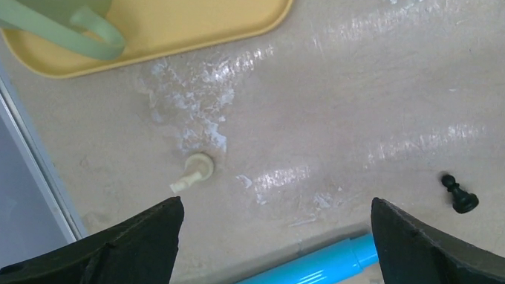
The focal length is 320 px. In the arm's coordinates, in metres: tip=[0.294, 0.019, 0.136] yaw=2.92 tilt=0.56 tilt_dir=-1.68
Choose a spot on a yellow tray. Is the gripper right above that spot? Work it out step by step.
Yellow tray: at (180, 11)
Spot straight below the gripper: (293, 139)
Offset right in the picture ~ -0.084 m
Offset up in the picture ~ 0.099 m
Picture right, in the arm's axes = (cos(yaw), sin(yaw)) = (cos(2.92), sin(2.92)) = (-0.976, 0.220)
Picture up, in the arm's axes = (-sin(yaw), cos(yaw)) = (-0.220, -0.976)
Move = offset right * picture right + offset up * picture up = -0.084 * (-0.976, 0.220) + 0.099 * (-0.220, -0.976) = (0.060, -0.115) m
Goal = tip + move = (0.294, 0.019) + (0.060, -0.115) = (0.354, -0.096) m
Distance to move = sqrt(0.060**2 + (-0.115)**2) = 0.130 m
Lined up (within 0.02 m)? 0.130 >= 0.02, so no
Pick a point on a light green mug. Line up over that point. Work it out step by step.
Light green mug: at (51, 4)
Spot straight below the gripper: (293, 139)
Offset right in the picture ~ -0.142 m
Offset up in the picture ~ 0.096 m
Picture right, in the arm's axes = (cos(yaw), sin(yaw)) = (cos(2.92), sin(2.92)) = (-0.976, 0.220)
Picture up, in the arm's axes = (-sin(yaw), cos(yaw)) = (-0.220, -0.976)
Move = offset right * picture right + offset up * picture up = -0.142 * (-0.976, 0.220) + 0.096 * (-0.220, -0.976) = (0.117, -0.125) m
Goal = tip + move = (0.294, 0.019) + (0.117, -0.125) = (0.411, -0.106) m
Distance to move = sqrt(0.117**2 + (-0.125)**2) = 0.171 m
Lined up before moving (within 0.02 m)? 0.171 >= 0.02, so no
